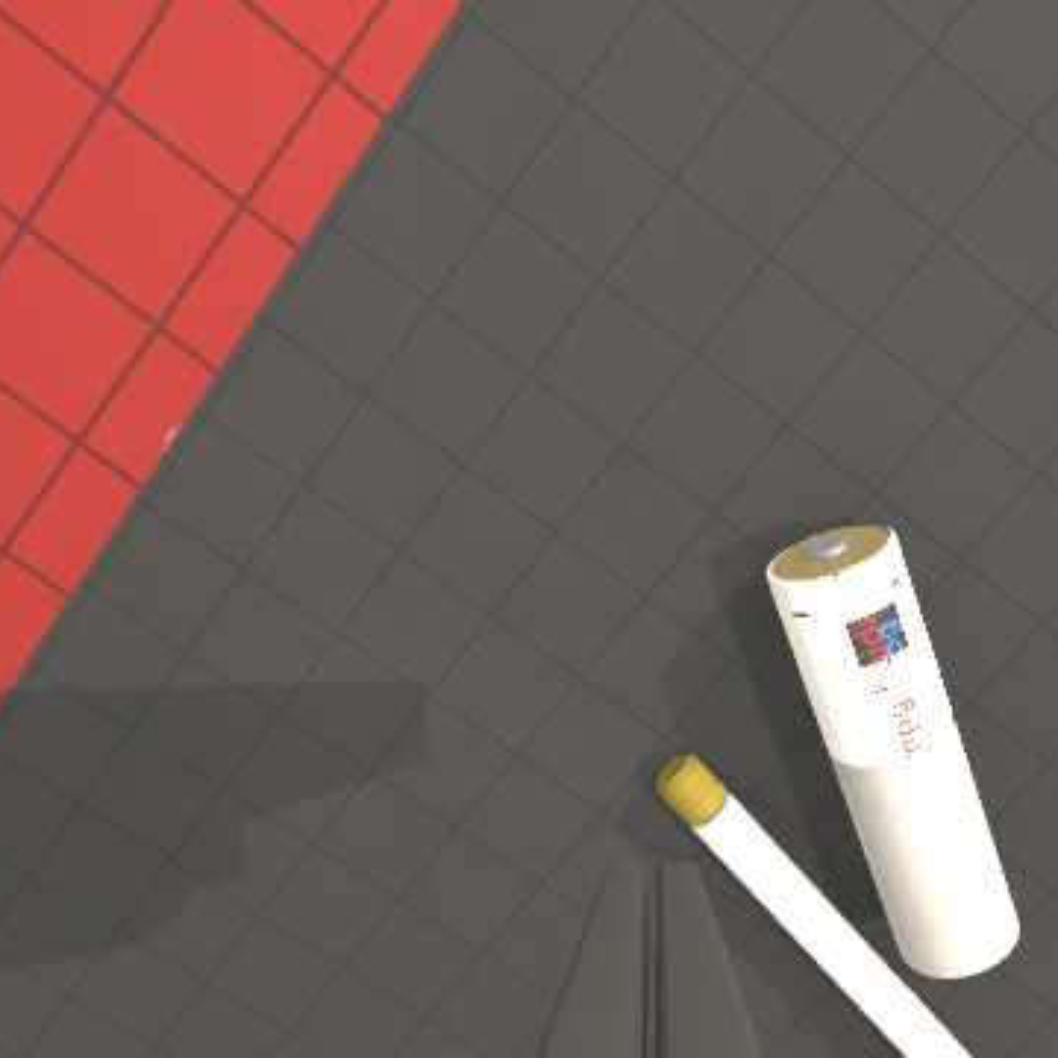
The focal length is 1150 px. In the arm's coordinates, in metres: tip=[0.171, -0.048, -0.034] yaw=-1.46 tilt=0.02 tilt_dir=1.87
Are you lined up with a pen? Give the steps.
Pen: at (803, 909)
Where the gripper would land: (660, 683)
Error right in the image ≈ 0.021 m
Error up in the image ≈ -0.034 m
Image right, in the arm's axes = (cos(yaw), sin(yaw)) = (cos(-1.46), sin(-1.46)) = (0.111, -0.994)
Image up, in the arm's axes = (-sin(yaw), cos(yaw)) = (0.994, 0.111)
Move = error right × image right + error up × image up = 0.021 × (0.111, -0.994) + (-0.034) × (0.994, 0.111) = (-0.031, -0.025) m
New position = tip + move = (0.171, -0.048) + (-0.031, -0.025) = (0.140, -0.073) m
Distance to move = √((-0.031)² + (-0.025)²) = 0.040 m
Lined up (within 0.02 m)? 0.040 ≥ 0.02, so no
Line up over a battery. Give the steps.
Battery: at (894, 747)
Where the gripper would land: (660, 683)
Error right in the image ≈ 0.032 m
Error up in the image ≈ -0.001 m
Image right, in the arm's axes = (cos(yaw), sin(yaw)) = (cos(-1.46), sin(-1.46)) = (0.111, -0.994)
Image up, in the arm's axes = (-sin(yaw), cos(yaw)) = (0.994, 0.111)
Move = error right × image right + error up × image up = 0.032 × (0.111, -0.994) + (-0.001) × (0.994, 0.111) = (0.003, -0.032) m
New position = tip + move = (0.171, -0.048) + (0.003, -0.032) = (0.174, -0.080) m
Distance to move = √(0.003² + (-0.032)²) = 0.032 m
Lined up already (within 0.02 m)? 0.032 ≥ 0.02, so no
